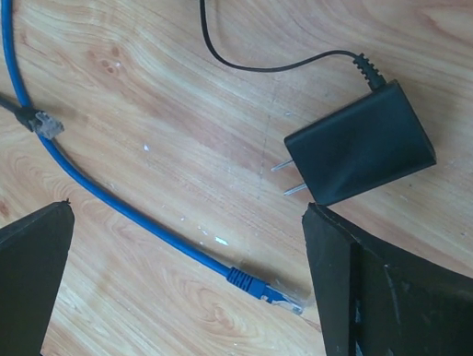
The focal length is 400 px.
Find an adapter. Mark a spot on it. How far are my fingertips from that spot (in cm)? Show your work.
Where the fingertips would meet: pixel (182, 213), depth ≈ 14.9 cm
Adapter: pixel (363, 147), depth ≈ 15.3 cm
Forward = object depth - fingertip depth = 15.3 - 14.9 = 0.4 cm
Right of the fingertips ≈ 7.0 cm
Down from the fingertips ≈ -2.5 cm
Straight-line distance = √(forward² + right² + down²) = √(0.4² + 7.0² + (-2.5)²) = 7.4 cm
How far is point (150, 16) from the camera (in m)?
0.213
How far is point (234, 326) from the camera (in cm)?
23.8
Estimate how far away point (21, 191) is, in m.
0.306
